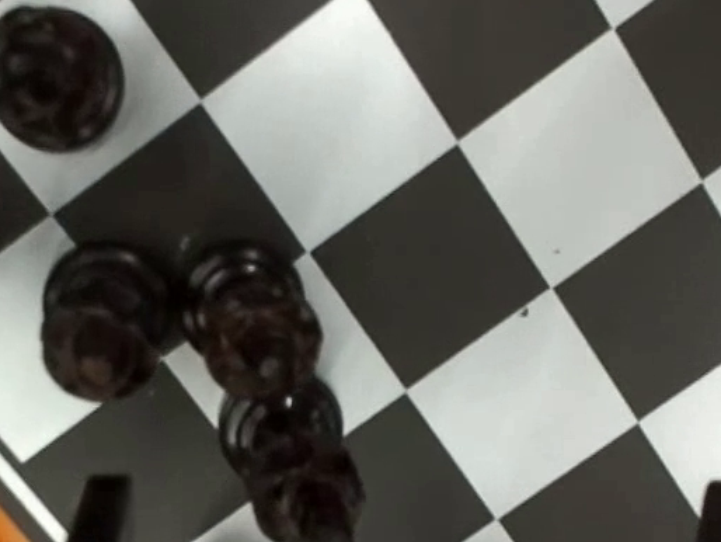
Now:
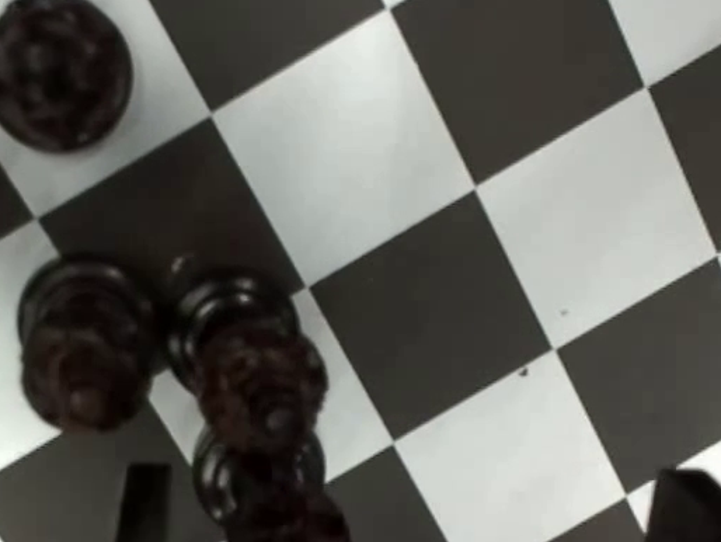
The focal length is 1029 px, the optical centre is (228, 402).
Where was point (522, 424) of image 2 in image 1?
[529, 362]
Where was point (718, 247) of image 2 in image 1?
[702, 174]
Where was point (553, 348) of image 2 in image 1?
[550, 287]
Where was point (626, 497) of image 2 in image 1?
[639, 424]
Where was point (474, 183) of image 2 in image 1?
[456, 138]
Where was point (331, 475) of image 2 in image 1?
[349, 427]
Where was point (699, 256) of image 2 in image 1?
[684, 184]
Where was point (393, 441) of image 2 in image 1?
[406, 389]
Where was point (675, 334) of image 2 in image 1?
[669, 262]
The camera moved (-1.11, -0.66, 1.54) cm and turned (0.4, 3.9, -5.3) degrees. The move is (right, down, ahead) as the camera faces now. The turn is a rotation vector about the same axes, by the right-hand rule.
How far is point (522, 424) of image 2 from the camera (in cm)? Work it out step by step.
Same point in image 1: (529, 362)
Lens distortion: small
Without the rotation = (529, 362) rotated by (-0.4, -3.9, 5.3) degrees = (456, 394)
Parallax in x = 456 - 522 = -66 px
Pixels from centre = 456 - 228 = 228 px
Depth = (focal length · move right - pixels from centre · move ahead) / parallax = (1029 · (-1.11) - 228 · 1.54) / (-66) = (-1142.19 - 351.12) / (-66) = -1493.31 / (-66) = 22.6 cm
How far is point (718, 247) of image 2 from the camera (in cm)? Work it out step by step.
Same point in image 1: (702, 174)
Lens distortion: small
Without the rotation = (702, 174) rotated by (-0.4, -3.9, 5.3) degrees = (637, 228)
Parallax in x = 637 - 718 = -81 px
Pixels from centre = 637 - 228 = 409 px
Depth = (focal length · move right - pixels from centre · move ahead) / parallax = (1029 · (-1.11) - 409 · 1.54) / (-81) = (-1142.19 - 629.86) / (-81) = -1772.05 / (-81) = 21.9 cm
